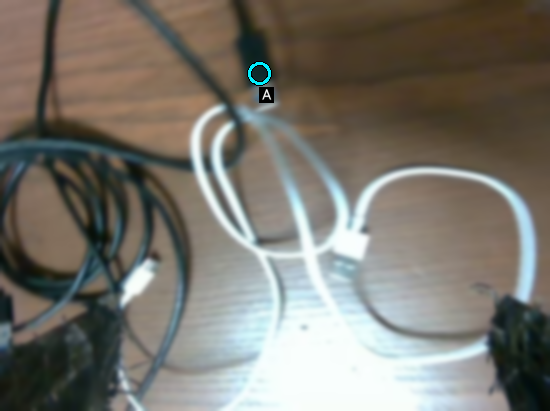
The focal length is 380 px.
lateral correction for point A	2.1 cm left
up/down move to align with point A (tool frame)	4.9 cm up
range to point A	20.5 cm
